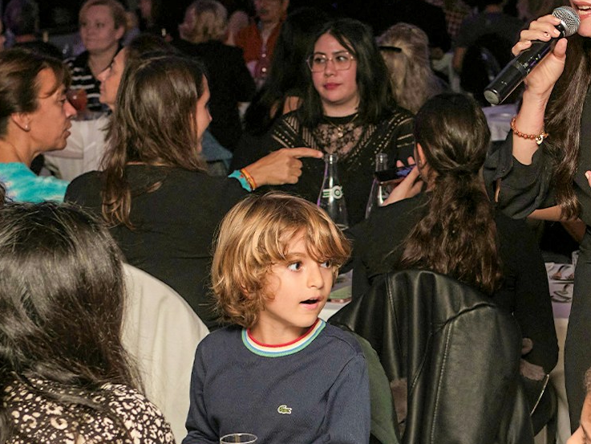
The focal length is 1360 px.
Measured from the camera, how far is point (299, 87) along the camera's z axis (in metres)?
4.97

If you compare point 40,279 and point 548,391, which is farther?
point 548,391

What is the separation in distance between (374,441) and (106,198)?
3.71ft

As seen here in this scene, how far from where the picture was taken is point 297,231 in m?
2.48

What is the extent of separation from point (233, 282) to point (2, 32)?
18.0 ft

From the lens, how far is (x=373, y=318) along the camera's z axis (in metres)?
2.88

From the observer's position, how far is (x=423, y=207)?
3.27 metres

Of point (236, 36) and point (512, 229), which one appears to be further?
point (236, 36)

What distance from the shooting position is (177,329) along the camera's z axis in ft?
9.25

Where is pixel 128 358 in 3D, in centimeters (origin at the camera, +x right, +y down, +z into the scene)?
(-20, 16, 167)

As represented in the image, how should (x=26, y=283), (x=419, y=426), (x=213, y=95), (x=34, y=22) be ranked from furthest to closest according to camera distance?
(x=34, y=22) > (x=213, y=95) > (x=419, y=426) > (x=26, y=283)

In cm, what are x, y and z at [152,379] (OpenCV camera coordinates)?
(-29, 32, 284)

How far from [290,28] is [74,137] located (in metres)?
1.14

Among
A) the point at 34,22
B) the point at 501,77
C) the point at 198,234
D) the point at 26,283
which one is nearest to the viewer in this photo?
the point at 26,283

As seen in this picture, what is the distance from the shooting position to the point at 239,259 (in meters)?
2.47

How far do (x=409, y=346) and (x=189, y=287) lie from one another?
771 mm

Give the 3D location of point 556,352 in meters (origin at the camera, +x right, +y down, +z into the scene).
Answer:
(0.63, 0.32, 3.27)

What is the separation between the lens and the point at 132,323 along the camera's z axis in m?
2.81

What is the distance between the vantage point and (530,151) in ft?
8.30

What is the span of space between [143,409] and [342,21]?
10.2 ft

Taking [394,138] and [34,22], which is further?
[34,22]

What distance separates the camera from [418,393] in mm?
2813

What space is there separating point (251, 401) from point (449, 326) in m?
0.54
